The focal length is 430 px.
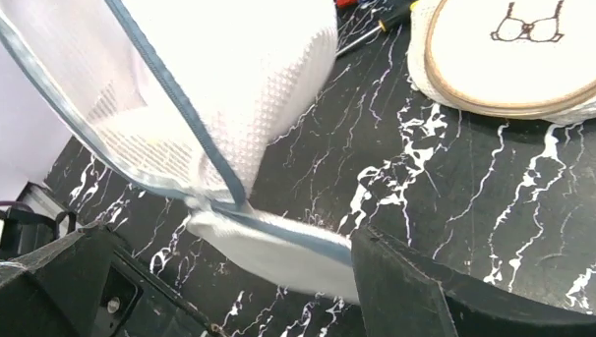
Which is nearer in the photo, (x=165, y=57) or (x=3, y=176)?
(x=165, y=57)

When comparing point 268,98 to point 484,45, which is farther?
point 484,45

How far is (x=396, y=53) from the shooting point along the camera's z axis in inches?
19.07

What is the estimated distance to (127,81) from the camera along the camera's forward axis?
0.253m

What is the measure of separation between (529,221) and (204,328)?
0.318 m

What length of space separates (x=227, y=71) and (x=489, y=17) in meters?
0.322

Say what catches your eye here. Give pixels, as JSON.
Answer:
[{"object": "embroidery hoop", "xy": [537, 35]}]

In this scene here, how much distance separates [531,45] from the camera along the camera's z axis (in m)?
0.395

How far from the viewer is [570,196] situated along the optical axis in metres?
0.344

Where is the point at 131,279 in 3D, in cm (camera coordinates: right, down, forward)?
(-21.0, 13.9, 51.0)

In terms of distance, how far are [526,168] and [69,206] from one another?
620 millimetres

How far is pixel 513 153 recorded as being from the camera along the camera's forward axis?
37.8cm

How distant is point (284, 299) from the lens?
409 millimetres

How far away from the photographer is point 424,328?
0.300 feet

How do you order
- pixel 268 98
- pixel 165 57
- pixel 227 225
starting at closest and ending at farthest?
pixel 165 57 → pixel 268 98 → pixel 227 225

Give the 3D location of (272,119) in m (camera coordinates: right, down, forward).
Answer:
(-0.013, -0.024, 0.207)

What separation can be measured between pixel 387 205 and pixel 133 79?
0.834ft

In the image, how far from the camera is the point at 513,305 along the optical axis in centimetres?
7.8
